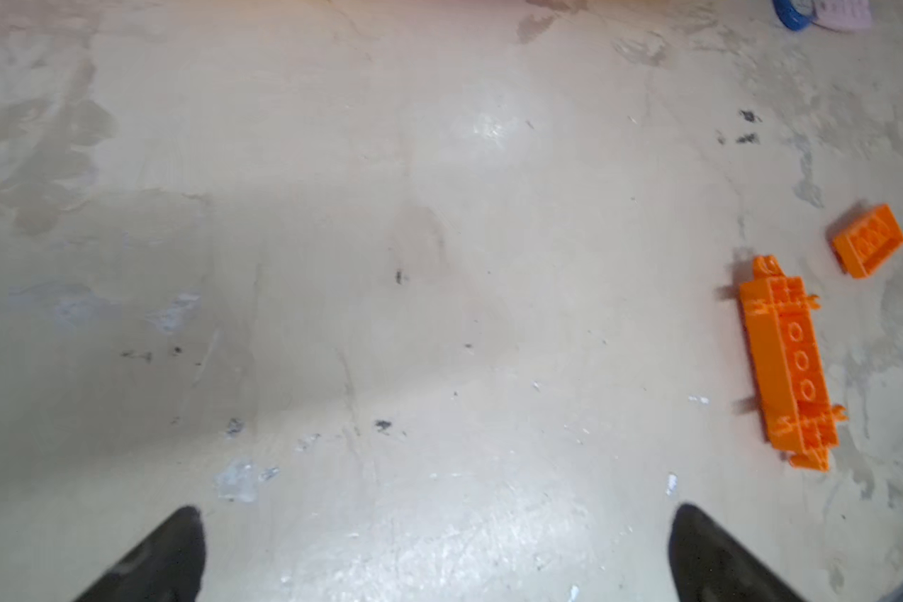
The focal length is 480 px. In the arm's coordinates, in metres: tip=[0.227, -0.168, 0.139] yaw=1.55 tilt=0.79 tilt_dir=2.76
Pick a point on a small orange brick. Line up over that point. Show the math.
Small orange brick: at (868, 241)
Spot straight below the gripper: (334, 453)
Gap right in the picture ≈ 0.383 m
Gap up in the picture ≈ 0.122 m
Picture right, in the arm's axes = (cos(yaw), sin(yaw)) = (cos(1.55), sin(1.55)) = (0.021, 1.000)
Picture up, in the arm's axes = (-sin(yaw), cos(yaw)) = (-1.000, 0.021)
Move = gap right * picture right + gap up * picture up = 0.383 * (0.021, 1.000) + 0.122 * (-1.000, 0.021) = (-0.114, 0.386) m
Target = tip + move = (0.227, -0.168) + (-0.114, 0.386) = (0.113, 0.218) m
Distance to move = sqrt((-0.114)^2 + 0.386^2) = 0.402 m
Already lined up (within 0.02 m)? 0.402 >= 0.02, so no
